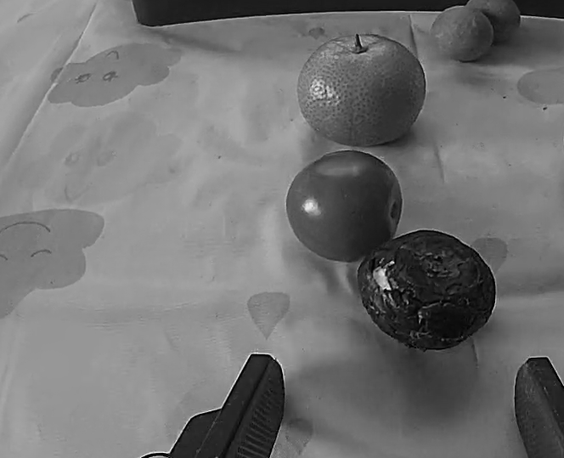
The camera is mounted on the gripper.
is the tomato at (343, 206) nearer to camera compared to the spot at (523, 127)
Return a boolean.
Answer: true
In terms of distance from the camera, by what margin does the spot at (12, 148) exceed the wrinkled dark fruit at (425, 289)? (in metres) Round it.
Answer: 0.09
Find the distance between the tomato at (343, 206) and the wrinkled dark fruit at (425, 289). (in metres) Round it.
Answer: 0.03
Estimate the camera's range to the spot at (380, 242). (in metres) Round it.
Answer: 0.13
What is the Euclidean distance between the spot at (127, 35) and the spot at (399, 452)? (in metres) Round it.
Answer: 0.22
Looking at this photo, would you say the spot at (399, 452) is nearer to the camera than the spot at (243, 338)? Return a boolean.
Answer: true
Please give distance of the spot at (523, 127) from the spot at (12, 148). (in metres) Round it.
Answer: 0.21
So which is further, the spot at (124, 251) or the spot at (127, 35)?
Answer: spot at (127, 35)
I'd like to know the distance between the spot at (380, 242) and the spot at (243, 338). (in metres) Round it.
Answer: 0.04
